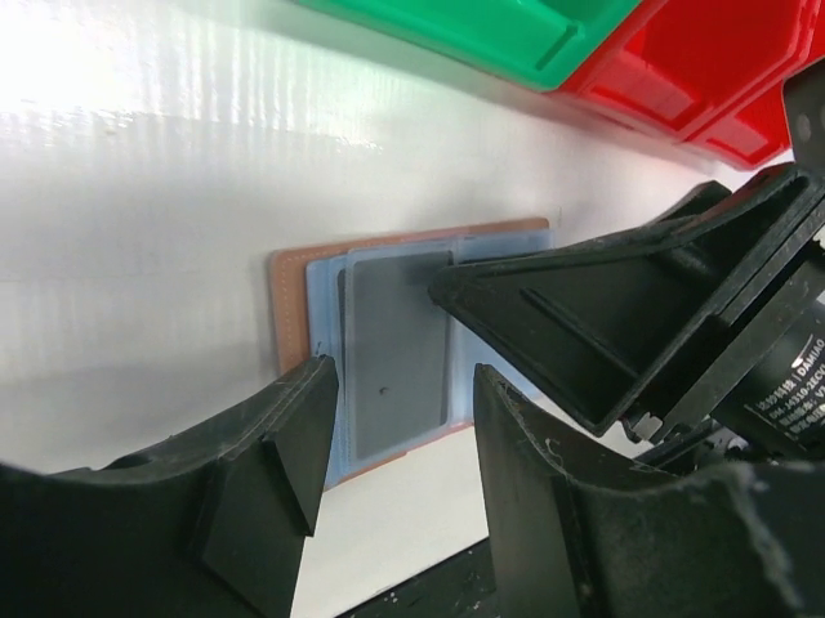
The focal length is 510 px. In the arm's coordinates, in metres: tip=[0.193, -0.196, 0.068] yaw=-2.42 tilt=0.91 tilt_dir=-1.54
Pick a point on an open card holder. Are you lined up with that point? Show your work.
Open card holder: pixel (290, 303)
Spot straight below the gripper: (299, 318)
Gap right in the image ≈ -0.003 m
Gap up in the image ≈ 0.007 m
Image right, in the arm's axes = (cos(yaw), sin(yaw)) = (cos(-2.42), sin(-2.42)) = (-0.751, -0.661)
Image up, in the arm's axes = (-sin(yaw), cos(yaw)) = (0.661, -0.751)
Move = gap right × image right + gap up × image up = -0.003 × (-0.751, -0.661) + 0.007 × (0.661, -0.751) = (0.007, -0.003) m
Target = tip + move = (0.193, -0.196) + (0.007, -0.003) = (0.200, -0.199) m
Length of the move = √(0.007² + (-0.003)²) = 0.008 m
Lined up (within 0.02 m)? 0.008 < 0.02, so yes
